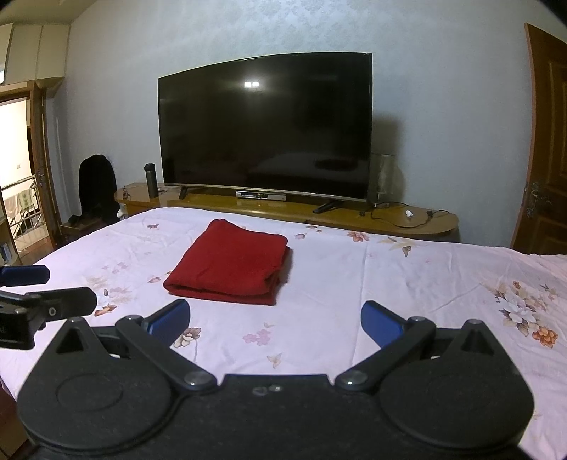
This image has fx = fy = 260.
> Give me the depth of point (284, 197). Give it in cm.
129.4 centimeters, roughly.
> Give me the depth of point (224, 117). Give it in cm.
120.0 centimeters, roughly.
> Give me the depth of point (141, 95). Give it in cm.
155.9 centimeters, roughly.
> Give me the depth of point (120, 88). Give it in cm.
158.5 centimeters, roughly.
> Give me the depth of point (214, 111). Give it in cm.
120.2 centimeters, roughly.
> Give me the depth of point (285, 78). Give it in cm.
103.5 centimeters, roughly.
